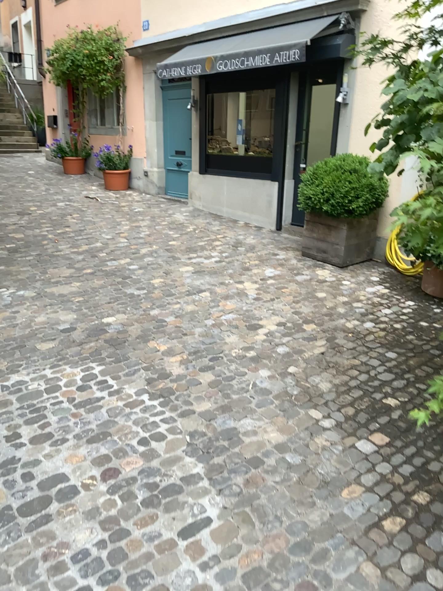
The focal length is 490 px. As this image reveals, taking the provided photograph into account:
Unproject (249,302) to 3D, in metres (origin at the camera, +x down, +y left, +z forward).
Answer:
(0.12, -0.25, 4.29)

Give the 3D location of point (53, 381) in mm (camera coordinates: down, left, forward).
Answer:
(554, 1010, 2971)

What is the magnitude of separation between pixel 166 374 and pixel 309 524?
1.37 meters

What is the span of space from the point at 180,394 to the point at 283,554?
1186 millimetres

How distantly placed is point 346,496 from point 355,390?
0.93 meters

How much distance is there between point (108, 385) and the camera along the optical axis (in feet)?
9.66

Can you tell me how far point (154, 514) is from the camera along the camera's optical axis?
2020mm

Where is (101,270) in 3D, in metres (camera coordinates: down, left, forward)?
(-0.19, 1.19, 4.92)

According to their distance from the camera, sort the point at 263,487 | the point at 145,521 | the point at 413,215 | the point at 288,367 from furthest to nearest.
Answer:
1. the point at 288,367
2. the point at 263,487
3. the point at 145,521
4. the point at 413,215

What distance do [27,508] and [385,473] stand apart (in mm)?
1592

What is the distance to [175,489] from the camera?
2.16 metres

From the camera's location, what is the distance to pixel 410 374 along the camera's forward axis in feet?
10.5

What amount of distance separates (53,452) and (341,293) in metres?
3.04

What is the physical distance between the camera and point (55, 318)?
3.82 meters

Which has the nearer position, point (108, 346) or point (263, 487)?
point (263, 487)

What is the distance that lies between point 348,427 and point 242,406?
1.94 feet

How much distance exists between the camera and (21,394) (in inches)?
111

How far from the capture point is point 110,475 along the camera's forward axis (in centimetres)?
223

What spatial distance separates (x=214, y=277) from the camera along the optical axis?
4859 mm

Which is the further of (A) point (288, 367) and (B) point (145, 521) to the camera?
(A) point (288, 367)

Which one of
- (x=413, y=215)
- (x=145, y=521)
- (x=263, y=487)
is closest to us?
(x=413, y=215)

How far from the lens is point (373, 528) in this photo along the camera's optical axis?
2.00m

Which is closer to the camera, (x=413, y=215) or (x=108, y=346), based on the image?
(x=413, y=215)
